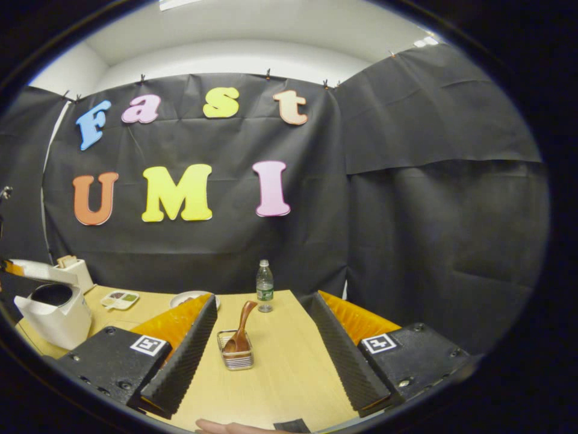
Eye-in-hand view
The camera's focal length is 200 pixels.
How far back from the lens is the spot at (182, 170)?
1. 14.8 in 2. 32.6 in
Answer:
2
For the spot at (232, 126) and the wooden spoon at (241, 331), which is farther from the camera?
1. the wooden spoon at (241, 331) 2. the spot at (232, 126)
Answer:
2
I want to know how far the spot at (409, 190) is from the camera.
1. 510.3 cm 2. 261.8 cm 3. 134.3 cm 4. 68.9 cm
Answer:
4
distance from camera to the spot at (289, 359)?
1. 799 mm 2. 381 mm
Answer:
2
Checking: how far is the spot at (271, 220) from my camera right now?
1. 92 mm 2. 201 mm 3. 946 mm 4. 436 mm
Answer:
3
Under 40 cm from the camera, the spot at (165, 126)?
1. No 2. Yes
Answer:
1
